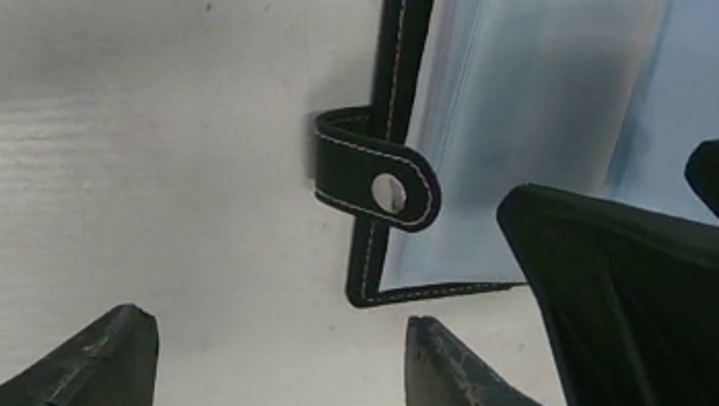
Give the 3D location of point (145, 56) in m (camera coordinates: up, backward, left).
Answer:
(0.035, -0.210, 0.051)

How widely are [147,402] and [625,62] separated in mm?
176

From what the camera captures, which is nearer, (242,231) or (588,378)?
(588,378)

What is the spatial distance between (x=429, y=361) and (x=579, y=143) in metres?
0.16

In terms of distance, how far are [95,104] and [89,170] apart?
0.055 feet

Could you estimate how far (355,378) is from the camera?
28.1 cm

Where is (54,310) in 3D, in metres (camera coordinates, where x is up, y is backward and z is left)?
(-0.028, -0.226, 0.079)

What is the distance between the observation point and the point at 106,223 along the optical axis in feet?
0.73

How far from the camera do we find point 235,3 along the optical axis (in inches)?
8.43

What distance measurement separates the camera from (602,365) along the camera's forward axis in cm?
20.8

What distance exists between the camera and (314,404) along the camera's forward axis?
27.8 cm

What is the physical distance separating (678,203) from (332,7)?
0.14 m

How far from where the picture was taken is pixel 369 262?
25.9 centimetres

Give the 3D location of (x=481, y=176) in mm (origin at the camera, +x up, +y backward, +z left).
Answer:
(7, -258, -34)

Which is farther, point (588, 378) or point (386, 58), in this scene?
point (386, 58)

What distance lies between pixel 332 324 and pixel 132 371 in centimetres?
14.0

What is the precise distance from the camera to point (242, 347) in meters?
0.26

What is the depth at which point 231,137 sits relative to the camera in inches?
8.98

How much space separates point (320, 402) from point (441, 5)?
12.8 centimetres

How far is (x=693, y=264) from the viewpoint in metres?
0.18
